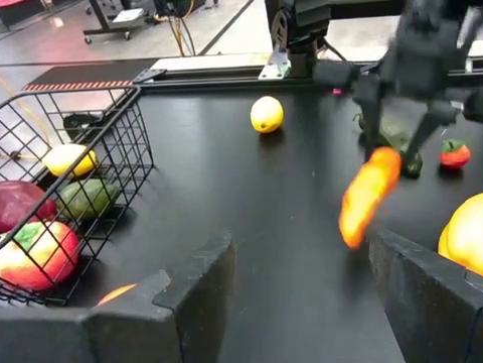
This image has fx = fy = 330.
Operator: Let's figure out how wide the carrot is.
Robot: 31 mm
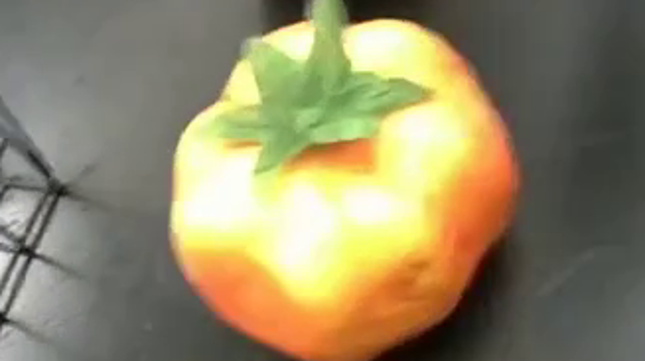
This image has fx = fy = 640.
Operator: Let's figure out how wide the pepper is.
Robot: 67 mm
